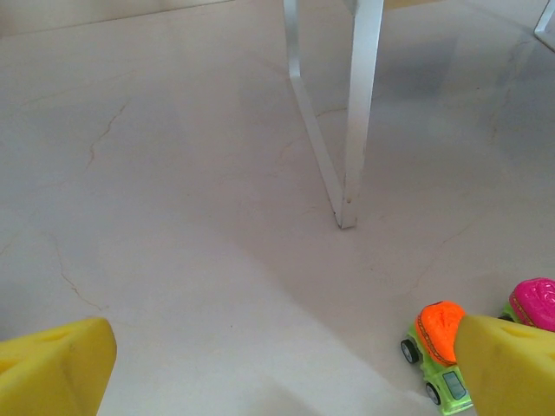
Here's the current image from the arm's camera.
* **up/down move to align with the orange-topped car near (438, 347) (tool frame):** Down by 65 millimeters.
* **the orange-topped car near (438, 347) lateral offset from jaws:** Right by 78 millimeters.
